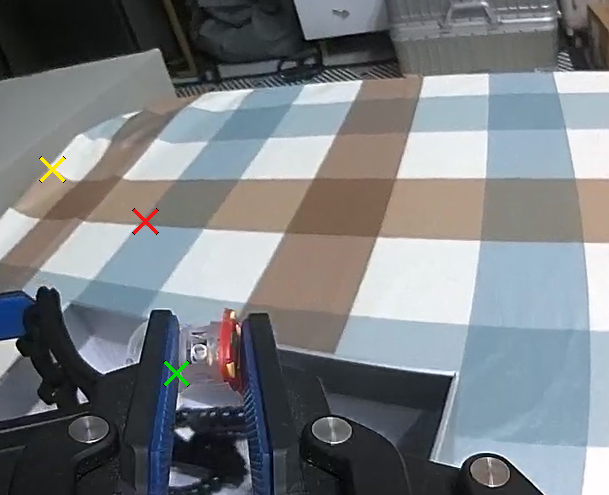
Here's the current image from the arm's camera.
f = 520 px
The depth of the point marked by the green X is 106 millimetres.
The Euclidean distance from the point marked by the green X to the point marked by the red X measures 308 millimetres.
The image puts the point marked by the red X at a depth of 394 millimetres.
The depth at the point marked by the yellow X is 489 millimetres.
